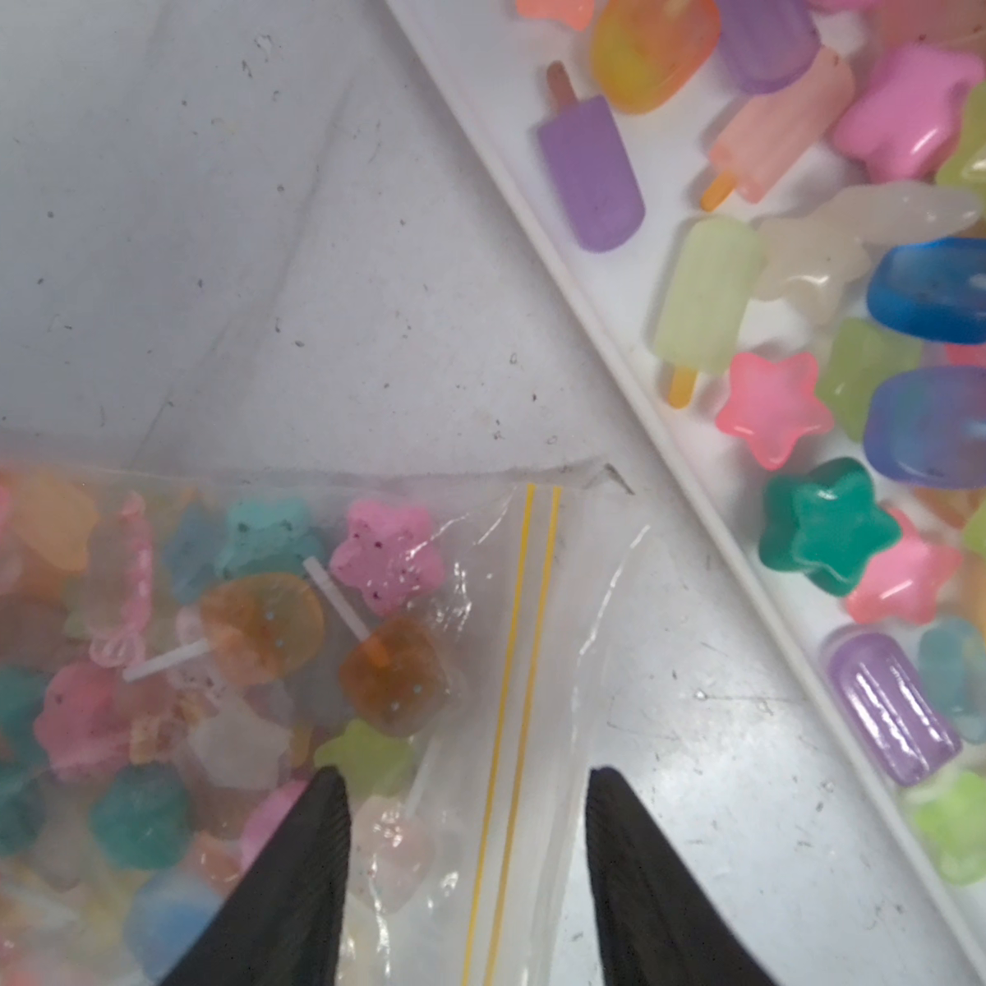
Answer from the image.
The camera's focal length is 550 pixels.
Query: Compute the left/right, up/down and forward/back components of the move to the yellow zip strip at pixel (527, 484), in the hand frame.
Result: 0.011 meters to the right; 0.033 meters up; 0.048 meters forward.
Query: How far should I advance the hand so its fingertips are level with the ziploc bag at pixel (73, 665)?
Result: 0.030 meters.
Query: In which direction and by how much should the end effector translate sideways to align with the ziploc bag?
Result: 0.089 meters to the left.
